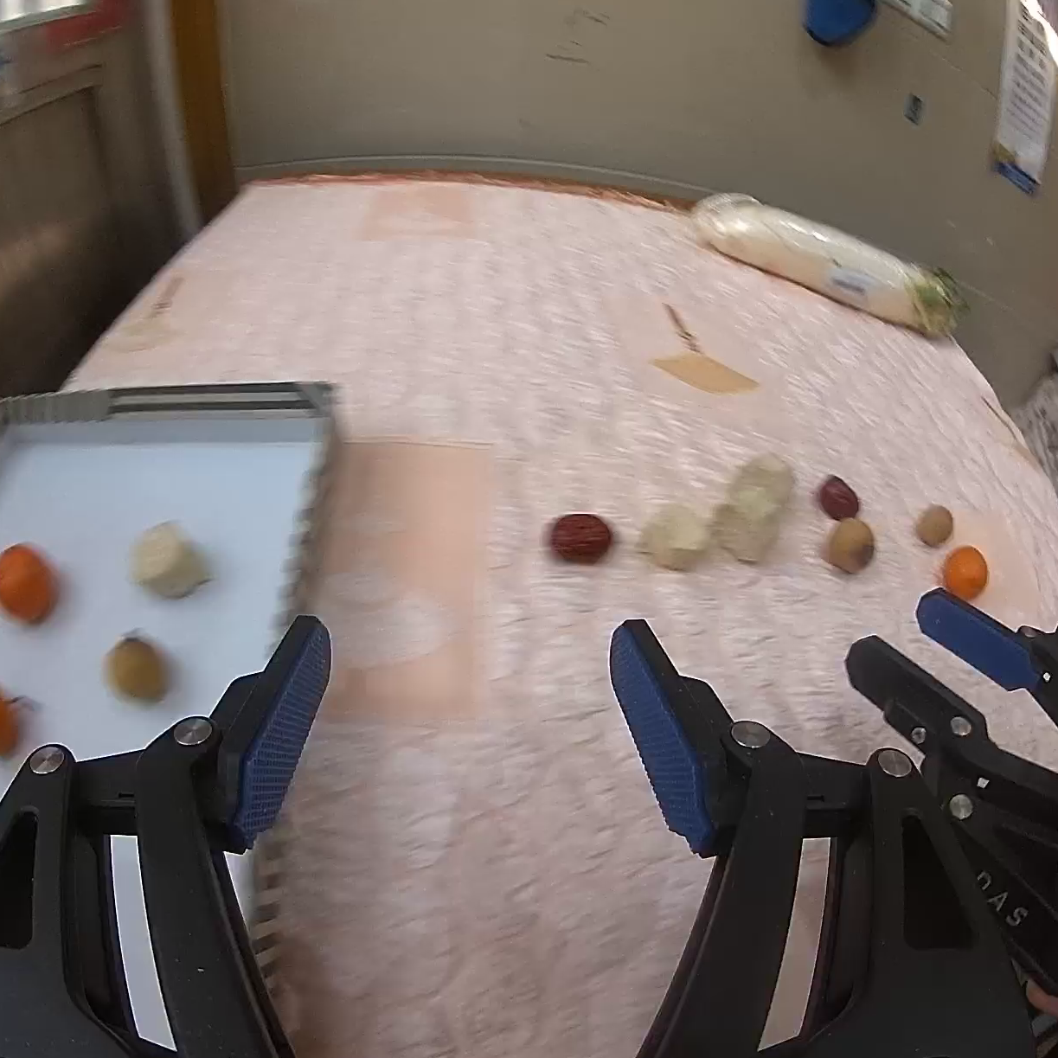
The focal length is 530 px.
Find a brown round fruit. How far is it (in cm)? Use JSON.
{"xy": [136, 670], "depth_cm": 15.5}
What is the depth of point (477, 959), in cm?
12.0
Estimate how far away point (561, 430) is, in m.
0.266
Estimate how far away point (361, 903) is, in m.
0.131
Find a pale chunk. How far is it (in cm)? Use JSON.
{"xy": [169, 560], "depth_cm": 18.3}
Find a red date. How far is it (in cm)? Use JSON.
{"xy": [581, 538], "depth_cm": 20.8}
